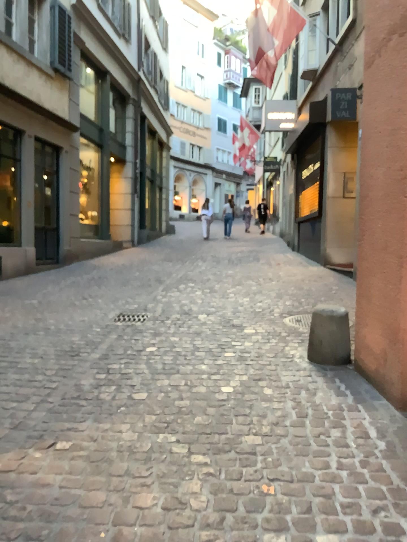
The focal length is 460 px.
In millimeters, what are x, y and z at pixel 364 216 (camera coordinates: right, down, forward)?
(1096, -333, 3086)

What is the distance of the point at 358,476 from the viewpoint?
205 cm

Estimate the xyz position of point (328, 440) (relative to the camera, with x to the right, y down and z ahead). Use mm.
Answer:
(649, 905, 2352)

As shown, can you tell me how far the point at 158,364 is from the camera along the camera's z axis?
3479mm

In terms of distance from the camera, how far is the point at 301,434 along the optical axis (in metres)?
2.42

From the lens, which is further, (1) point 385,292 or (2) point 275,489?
(1) point 385,292

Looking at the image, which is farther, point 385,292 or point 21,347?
point 21,347

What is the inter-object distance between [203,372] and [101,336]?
127 centimetres

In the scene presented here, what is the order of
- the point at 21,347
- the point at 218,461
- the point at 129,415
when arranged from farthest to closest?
1. the point at 21,347
2. the point at 129,415
3. the point at 218,461

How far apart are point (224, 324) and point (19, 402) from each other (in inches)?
90.3

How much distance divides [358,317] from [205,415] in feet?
4.29

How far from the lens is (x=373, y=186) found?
3.00 meters

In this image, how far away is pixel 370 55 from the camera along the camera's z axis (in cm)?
308

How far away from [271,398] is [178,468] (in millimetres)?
930

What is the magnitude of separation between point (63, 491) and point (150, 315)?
3046 millimetres

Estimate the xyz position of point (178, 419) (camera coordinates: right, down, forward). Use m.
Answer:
(-0.14, 0.87, 2.58)

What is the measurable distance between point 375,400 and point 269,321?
200cm

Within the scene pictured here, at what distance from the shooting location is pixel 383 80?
9.58 ft

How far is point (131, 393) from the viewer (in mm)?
2939

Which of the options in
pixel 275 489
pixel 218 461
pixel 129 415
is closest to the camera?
pixel 275 489

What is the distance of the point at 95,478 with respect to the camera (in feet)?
6.66

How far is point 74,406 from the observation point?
2.75 meters
